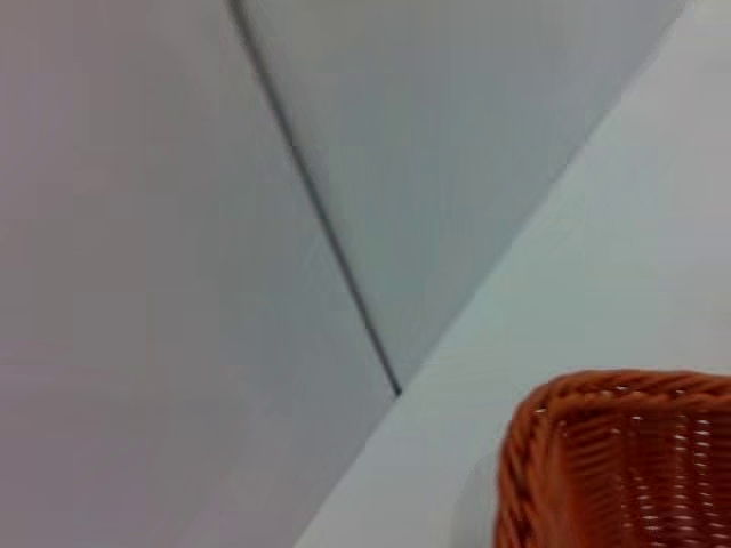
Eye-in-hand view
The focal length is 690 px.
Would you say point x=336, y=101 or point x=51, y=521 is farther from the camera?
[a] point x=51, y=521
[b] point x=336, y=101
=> [b] point x=336, y=101
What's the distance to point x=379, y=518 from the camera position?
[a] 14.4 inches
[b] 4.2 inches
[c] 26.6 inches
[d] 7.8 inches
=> [a] 14.4 inches
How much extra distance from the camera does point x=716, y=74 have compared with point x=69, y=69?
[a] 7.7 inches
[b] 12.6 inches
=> [b] 12.6 inches
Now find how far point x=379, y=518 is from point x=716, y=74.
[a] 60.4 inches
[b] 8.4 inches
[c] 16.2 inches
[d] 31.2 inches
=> [c] 16.2 inches
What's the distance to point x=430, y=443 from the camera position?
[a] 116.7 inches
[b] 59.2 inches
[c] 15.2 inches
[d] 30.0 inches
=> [c] 15.2 inches
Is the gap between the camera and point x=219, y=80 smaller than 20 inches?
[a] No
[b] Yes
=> [b] Yes
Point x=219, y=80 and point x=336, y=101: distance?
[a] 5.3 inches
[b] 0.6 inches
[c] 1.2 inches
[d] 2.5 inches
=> [d] 2.5 inches
